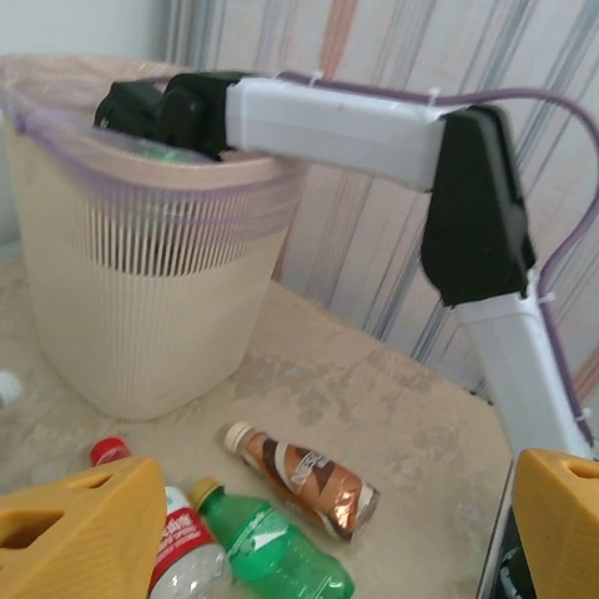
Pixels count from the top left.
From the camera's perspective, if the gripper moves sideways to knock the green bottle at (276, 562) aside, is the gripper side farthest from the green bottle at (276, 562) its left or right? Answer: right
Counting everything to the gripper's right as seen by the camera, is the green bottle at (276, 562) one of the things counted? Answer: no
